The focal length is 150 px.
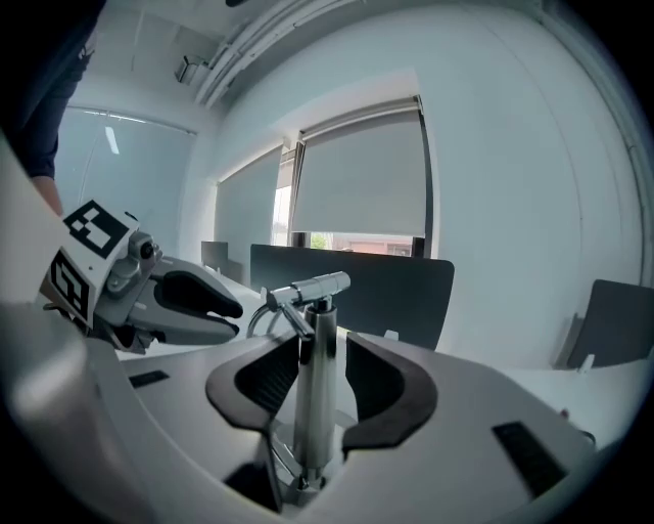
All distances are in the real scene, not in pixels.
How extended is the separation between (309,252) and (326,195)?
1.401 feet

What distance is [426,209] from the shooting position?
559 mm

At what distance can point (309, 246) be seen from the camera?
100.9 centimetres

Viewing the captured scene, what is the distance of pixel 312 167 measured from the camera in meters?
0.841

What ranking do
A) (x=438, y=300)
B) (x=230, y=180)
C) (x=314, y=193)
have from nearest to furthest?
1. (x=438, y=300)
2. (x=314, y=193)
3. (x=230, y=180)

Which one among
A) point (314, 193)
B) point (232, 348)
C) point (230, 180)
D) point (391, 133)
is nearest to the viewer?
point (232, 348)

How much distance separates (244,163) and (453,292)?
1.670 meters

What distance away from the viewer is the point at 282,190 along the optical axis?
3.309ft

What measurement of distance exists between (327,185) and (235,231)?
0.938 meters

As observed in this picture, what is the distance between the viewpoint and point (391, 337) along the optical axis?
0.367 m

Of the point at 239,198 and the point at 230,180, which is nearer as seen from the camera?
the point at 239,198

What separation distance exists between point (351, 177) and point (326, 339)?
0.785 m

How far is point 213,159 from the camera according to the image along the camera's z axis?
1.390m

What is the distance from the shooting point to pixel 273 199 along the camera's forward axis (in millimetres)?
942

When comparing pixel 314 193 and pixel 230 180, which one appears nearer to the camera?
pixel 314 193

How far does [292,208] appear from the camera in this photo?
943 mm

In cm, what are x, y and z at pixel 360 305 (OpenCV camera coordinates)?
(9.8, 13.0, 42.3)

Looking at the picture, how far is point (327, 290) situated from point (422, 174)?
71.9 cm

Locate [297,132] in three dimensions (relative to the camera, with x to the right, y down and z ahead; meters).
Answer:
(-0.183, -0.835, 0.838)

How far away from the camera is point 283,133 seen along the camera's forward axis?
0.845m

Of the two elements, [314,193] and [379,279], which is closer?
[379,279]

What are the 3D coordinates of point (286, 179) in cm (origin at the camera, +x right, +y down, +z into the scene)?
(-27.3, -55.8, 98.8)

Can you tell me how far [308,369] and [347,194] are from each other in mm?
762
